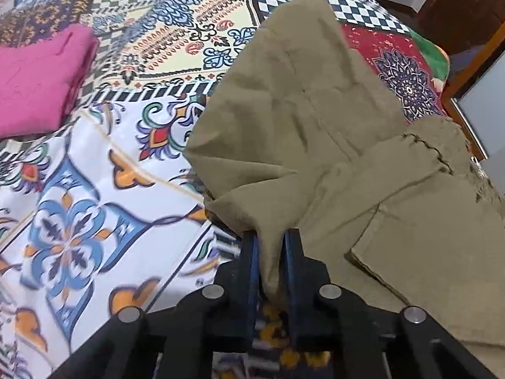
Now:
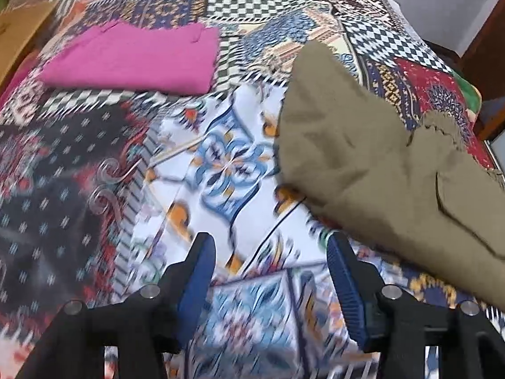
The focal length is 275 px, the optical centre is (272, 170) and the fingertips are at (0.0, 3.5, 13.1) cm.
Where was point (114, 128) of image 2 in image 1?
out of view
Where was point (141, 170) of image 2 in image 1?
out of view
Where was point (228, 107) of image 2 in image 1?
[63, 155]
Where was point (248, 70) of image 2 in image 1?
[98, 85]
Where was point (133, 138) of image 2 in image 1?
out of view
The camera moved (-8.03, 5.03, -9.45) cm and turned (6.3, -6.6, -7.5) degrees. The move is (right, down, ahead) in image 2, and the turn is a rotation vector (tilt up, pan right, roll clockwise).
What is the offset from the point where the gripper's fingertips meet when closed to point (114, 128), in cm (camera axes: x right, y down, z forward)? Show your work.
Match in image 1: out of view, so can't triangulate
Depth by eye ≈ 22.1 cm
Right of the camera ≈ -14.6 cm
Down from the camera ≈ -3.9 cm
Offset = (right, down, depth) − fingertips = (-14.6, -3.9, 22.1) − (0.0, 3.5, 13.1) = (-14.6, -7.4, 9.0) cm
Would the fingertips close on that exact spot? no
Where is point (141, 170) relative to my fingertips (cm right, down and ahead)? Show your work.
Match in image 1: out of view, so can't triangulate
Depth by eye ≈ 21.1 cm
Right of the camera ≈ -10.9 cm
Down from the camera ≈ 0.1 cm
Offset = (right, down, depth) − fingertips = (-10.9, 0.1, 21.1) − (0.0, 3.5, 13.1) = (-10.9, -3.4, 8.0) cm
Would the fingertips close on that exact spot? no
